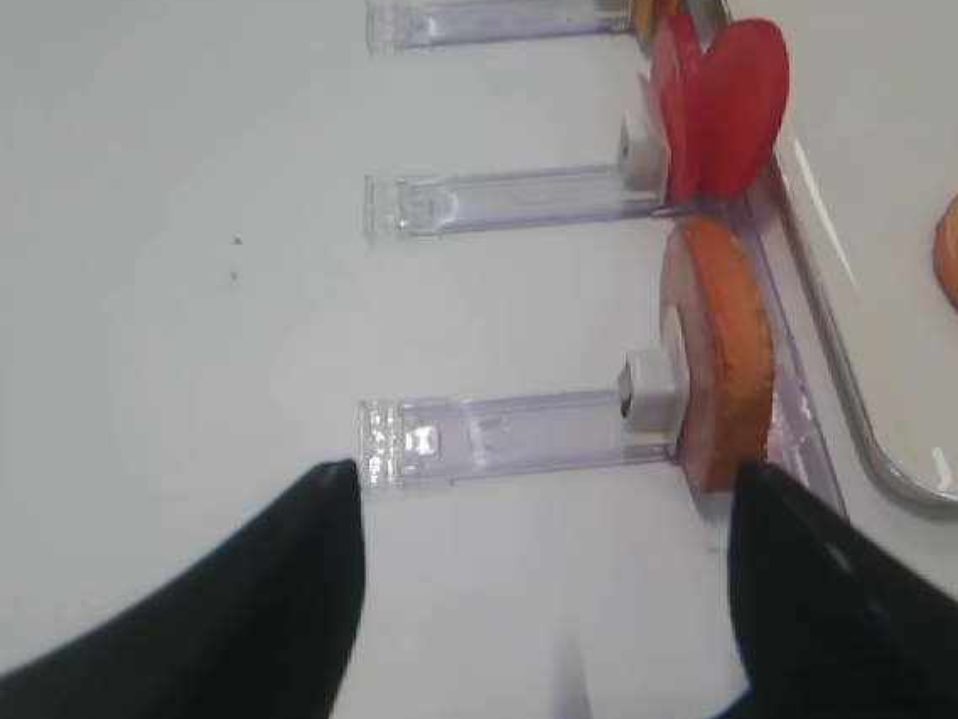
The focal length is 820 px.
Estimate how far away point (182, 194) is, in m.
0.42
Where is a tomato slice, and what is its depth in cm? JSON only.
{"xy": [748, 64], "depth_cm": 35.7}
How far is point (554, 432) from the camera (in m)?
0.34
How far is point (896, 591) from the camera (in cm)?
8.2
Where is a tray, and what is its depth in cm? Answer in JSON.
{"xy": [935, 78], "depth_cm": 45.4}
